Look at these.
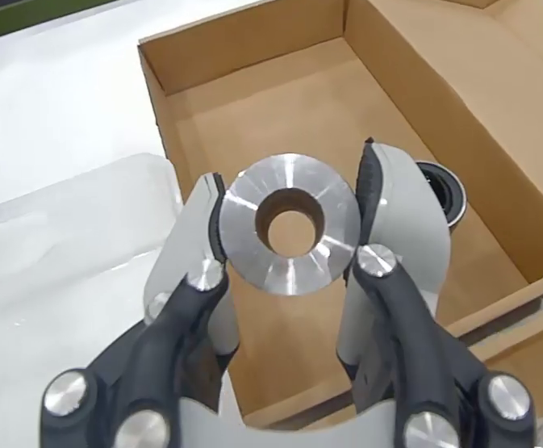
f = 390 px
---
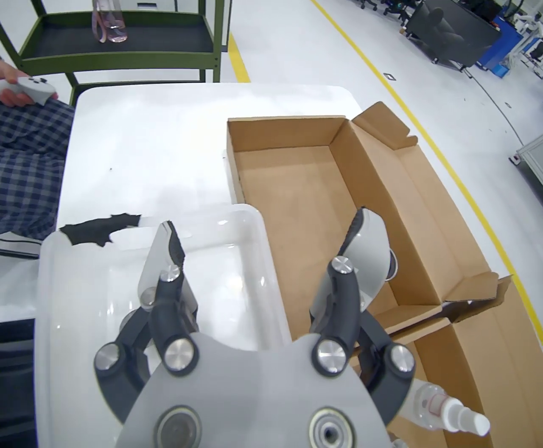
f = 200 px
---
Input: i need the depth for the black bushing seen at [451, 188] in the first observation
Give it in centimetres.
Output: 23.0 cm
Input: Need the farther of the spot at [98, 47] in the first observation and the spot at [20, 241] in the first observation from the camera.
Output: the spot at [98, 47] in the first observation
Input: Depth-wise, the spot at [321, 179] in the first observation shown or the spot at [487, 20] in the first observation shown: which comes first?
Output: the spot at [321, 179] in the first observation shown
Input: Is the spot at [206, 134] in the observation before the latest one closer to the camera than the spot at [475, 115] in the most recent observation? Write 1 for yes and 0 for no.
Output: 1
